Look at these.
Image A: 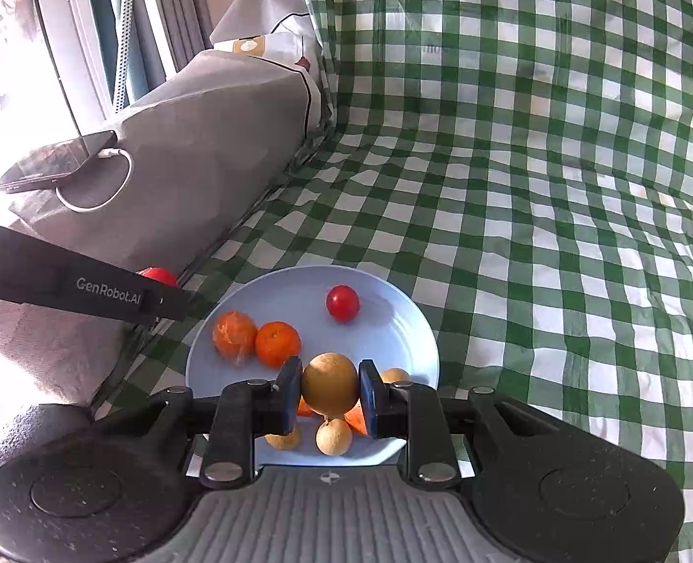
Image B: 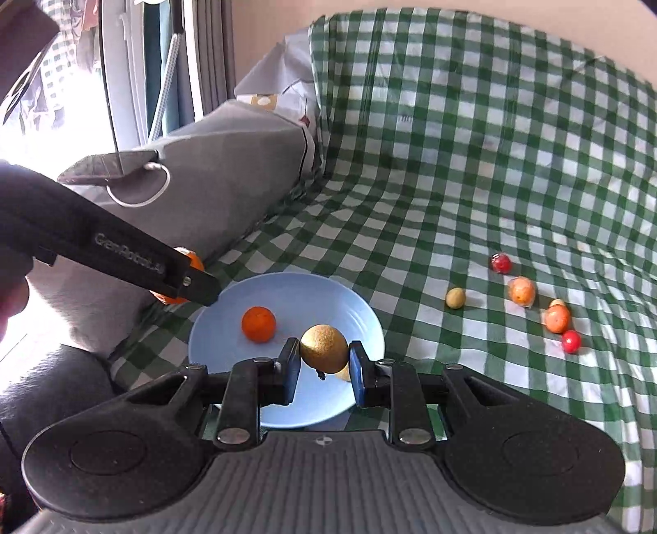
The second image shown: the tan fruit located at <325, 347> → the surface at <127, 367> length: 28.0 centimetres
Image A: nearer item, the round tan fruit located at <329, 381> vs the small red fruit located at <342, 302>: the round tan fruit
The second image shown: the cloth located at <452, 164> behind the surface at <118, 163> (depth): 25.6 centimetres
